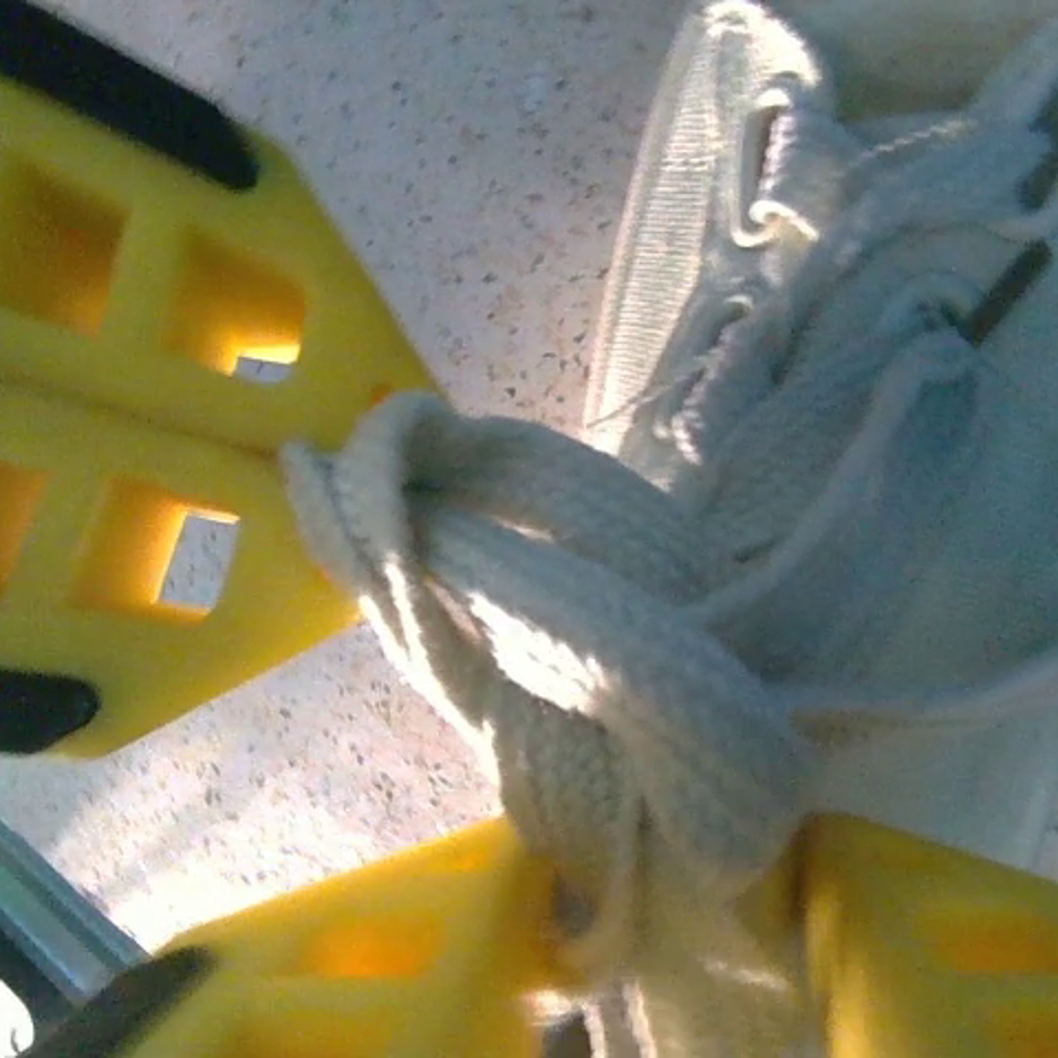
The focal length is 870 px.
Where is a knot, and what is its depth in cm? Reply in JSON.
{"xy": [532, 583], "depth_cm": 6.7}
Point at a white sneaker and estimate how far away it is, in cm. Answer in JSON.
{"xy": [948, 258], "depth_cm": 9.5}
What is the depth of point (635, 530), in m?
0.075
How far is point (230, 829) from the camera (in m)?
0.258
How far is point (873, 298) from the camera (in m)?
0.095
